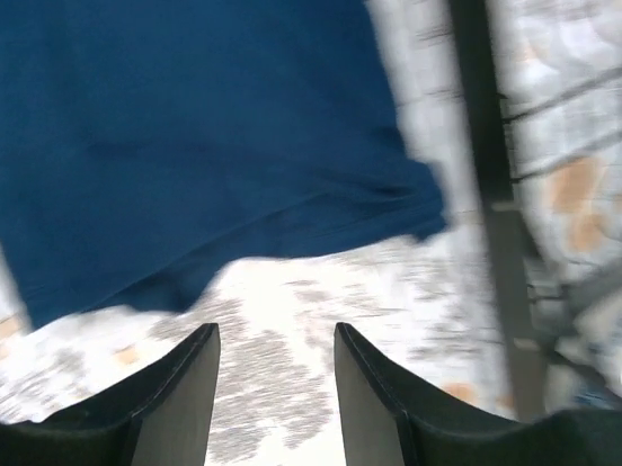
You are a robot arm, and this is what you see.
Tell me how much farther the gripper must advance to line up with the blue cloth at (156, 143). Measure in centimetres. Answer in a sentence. Only counting the approach direction, the blue cloth is forward of the fingertip plane by 10.7 centimeters.
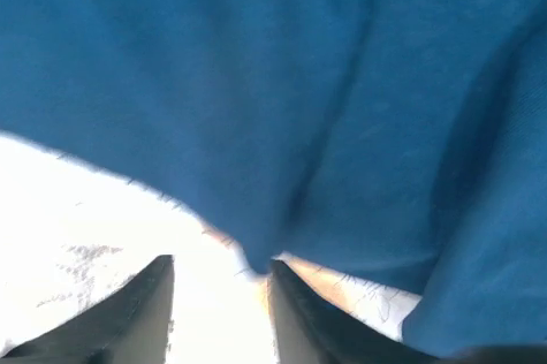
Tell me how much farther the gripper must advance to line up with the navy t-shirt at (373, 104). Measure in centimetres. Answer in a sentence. Only counting the approach direction, the navy t-shirt is forward of the fingertip plane by 3.7 centimeters.
